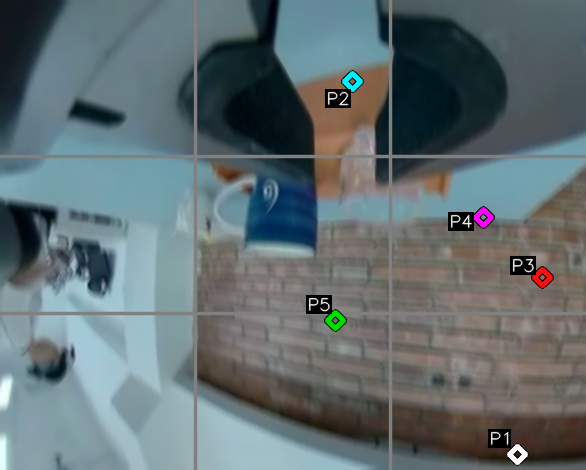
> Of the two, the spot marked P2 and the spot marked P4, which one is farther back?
the spot marked P4
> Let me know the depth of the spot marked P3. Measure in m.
0.327m
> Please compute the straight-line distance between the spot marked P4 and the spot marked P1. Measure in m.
0.681m
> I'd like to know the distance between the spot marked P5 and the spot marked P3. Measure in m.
0.585m
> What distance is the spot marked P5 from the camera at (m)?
0.615m
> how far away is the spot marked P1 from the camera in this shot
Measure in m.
0.209m
